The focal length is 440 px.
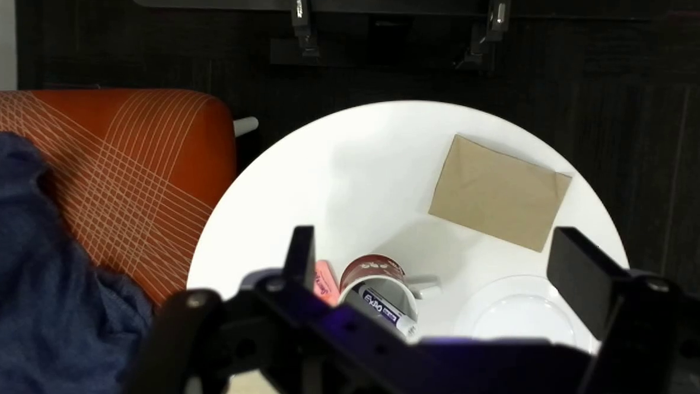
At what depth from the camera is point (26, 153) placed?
80.3cm

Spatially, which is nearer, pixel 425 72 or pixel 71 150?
pixel 71 150

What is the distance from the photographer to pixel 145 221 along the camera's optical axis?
84.7 cm

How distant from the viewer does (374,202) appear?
567 millimetres

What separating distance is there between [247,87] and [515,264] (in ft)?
3.413

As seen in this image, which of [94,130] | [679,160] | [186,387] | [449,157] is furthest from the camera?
[679,160]

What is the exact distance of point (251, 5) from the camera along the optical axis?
64.2cm

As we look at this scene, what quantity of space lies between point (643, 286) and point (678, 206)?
149.8 centimetres

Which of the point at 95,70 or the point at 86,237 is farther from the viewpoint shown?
the point at 95,70

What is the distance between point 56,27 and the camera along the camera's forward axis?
4.537 feet

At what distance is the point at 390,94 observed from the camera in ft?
4.322

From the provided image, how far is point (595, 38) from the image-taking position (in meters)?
1.249

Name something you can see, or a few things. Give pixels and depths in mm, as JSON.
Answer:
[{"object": "mug", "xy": [371, 266], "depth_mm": 513}, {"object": "marker", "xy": [381, 305], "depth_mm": 509}]

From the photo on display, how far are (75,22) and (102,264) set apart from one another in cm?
94.1

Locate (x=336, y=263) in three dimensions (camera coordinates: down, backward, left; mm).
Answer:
(89, -579, 19)

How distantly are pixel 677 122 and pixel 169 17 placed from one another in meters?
1.556

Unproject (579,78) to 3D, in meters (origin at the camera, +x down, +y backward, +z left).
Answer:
(-0.345, -1.268, -0.669)

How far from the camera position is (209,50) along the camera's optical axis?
135.2 cm
